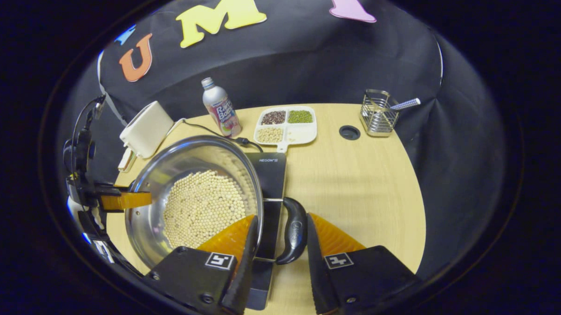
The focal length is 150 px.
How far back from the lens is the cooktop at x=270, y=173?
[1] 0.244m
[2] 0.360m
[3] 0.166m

1

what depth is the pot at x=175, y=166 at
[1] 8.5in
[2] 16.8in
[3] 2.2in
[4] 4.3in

1

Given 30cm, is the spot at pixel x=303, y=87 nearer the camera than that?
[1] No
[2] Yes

1

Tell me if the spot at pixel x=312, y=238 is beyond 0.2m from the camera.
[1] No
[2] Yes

1

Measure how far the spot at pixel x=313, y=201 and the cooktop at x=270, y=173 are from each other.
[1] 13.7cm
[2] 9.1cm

2

